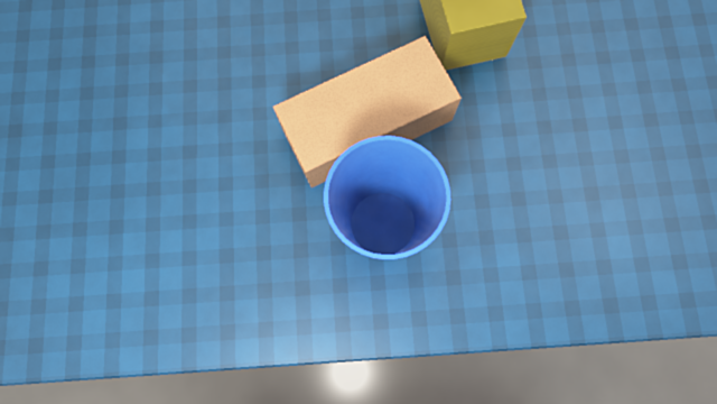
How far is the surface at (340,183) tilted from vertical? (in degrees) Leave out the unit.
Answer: 7
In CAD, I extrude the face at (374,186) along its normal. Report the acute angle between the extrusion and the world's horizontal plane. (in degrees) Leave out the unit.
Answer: 7
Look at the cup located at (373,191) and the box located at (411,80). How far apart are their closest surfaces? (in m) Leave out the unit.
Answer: 0.02
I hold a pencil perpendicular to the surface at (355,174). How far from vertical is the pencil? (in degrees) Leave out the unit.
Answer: 83
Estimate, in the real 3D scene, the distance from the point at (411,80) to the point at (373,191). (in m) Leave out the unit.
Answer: 0.10
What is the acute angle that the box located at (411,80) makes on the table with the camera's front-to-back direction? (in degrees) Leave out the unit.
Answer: 67
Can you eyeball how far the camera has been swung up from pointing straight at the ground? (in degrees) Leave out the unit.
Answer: 13
